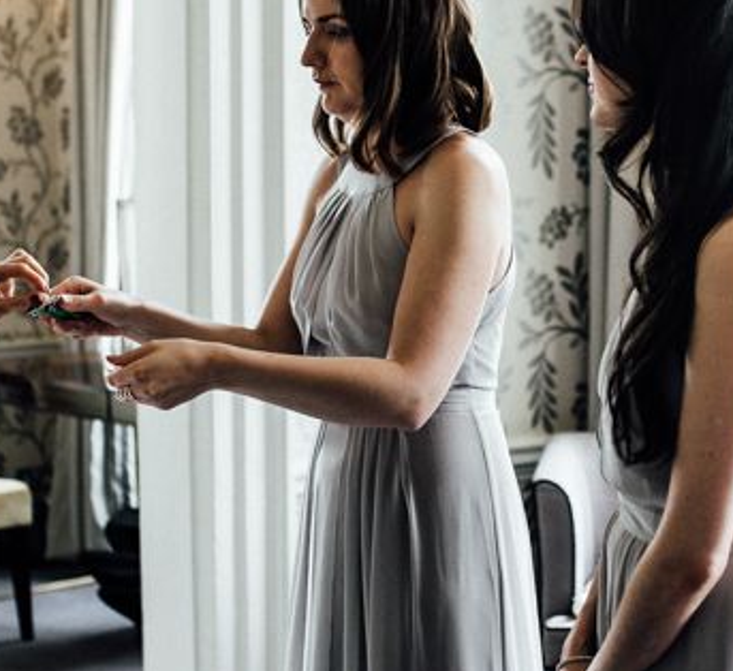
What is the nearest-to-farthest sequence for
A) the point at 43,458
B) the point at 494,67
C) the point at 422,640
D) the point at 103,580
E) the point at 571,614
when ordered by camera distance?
the point at 422,640
the point at 571,614
the point at 494,67
the point at 103,580
the point at 43,458

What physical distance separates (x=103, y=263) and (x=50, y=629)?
1.50 m

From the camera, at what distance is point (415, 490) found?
2.37m

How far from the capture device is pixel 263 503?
398 cm

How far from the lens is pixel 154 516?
13.5 feet

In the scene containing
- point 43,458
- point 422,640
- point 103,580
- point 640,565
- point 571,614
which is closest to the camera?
point 640,565

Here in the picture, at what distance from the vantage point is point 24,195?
690 cm

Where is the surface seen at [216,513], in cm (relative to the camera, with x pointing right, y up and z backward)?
(-32, -38, -394)

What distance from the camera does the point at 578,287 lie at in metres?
4.60

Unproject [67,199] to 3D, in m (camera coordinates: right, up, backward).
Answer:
(-1.14, 0.52, -6.99)

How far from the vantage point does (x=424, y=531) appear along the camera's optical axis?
2361 millimetres

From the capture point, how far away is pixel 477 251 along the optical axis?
2251mm

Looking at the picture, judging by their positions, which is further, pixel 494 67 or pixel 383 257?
pixel 494 67

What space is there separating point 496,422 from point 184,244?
1.59m

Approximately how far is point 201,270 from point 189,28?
0.51m

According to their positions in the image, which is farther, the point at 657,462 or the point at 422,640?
the point at 422,640

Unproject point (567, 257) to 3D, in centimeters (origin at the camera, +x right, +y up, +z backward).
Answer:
(50, 19, -459)

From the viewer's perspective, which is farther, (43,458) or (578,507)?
(43,458)

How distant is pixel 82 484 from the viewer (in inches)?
268

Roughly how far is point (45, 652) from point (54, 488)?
4.63 ft

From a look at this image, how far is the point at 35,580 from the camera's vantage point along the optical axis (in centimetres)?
653

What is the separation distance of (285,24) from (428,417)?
5.80ft

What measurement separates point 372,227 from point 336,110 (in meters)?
0.17
